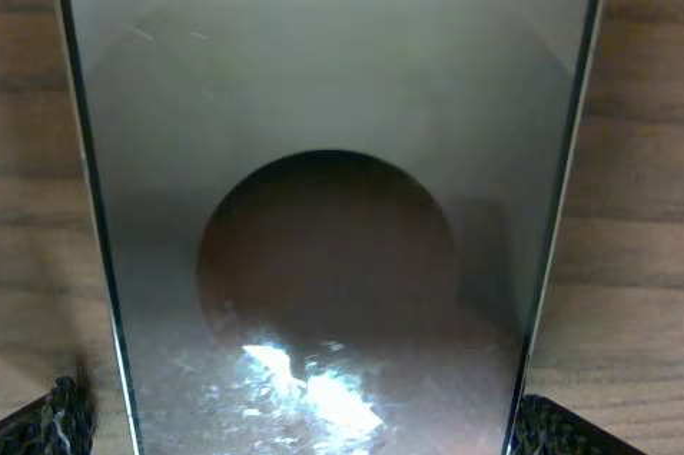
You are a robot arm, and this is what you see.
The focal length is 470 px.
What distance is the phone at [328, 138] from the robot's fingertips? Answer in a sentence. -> The phone at [328, 138] is located 5.7 cm from the end effector's fingertips.
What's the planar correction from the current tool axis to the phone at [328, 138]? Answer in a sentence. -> Aligning the claw with the phone at [328, 138] in the gripper's own frame takes 0.4 cm right and 5.6 cm up.
